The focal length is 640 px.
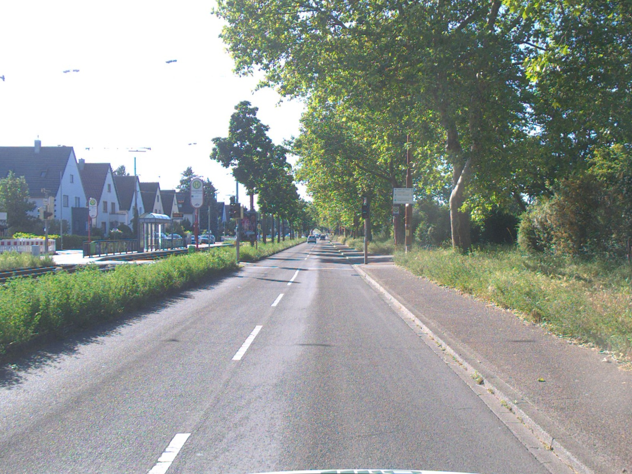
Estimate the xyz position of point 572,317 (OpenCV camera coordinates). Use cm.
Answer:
(337, 101, 827)

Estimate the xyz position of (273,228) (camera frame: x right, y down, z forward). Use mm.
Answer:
(-4535, -928, 68678)

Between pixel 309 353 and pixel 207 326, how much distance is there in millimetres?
2955

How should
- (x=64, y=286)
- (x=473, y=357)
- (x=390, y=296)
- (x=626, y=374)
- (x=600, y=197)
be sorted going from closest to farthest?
(x=626, y=374) → (x=473, y=357) → (x=64, y=286) → (x=390, y=296) → (x=600, y=197)

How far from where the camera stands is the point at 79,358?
26.3 feet

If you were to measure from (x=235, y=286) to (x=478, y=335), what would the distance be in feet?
34.5

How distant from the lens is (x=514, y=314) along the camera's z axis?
36.8 ft

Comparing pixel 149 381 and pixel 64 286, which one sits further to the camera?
pixel 64 286

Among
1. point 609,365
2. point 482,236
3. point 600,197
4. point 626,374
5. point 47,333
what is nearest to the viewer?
point 626,374

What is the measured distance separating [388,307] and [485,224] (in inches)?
1278

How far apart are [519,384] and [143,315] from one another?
26.1ft

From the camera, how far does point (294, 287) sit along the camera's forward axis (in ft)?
59.6

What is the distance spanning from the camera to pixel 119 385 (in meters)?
6.61

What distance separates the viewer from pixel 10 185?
2705 inches

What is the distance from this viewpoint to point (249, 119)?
156ft

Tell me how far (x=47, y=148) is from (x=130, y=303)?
7233cm

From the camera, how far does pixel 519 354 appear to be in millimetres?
7733

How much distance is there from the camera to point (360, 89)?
55.7ft

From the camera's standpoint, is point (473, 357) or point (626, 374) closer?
point (626, 374)

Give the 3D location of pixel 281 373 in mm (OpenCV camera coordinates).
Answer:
(-388, 1451, 7155)

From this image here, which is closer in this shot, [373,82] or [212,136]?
[373,82]

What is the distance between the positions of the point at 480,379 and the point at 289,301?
8.00 metres

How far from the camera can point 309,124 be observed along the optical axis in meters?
42.7
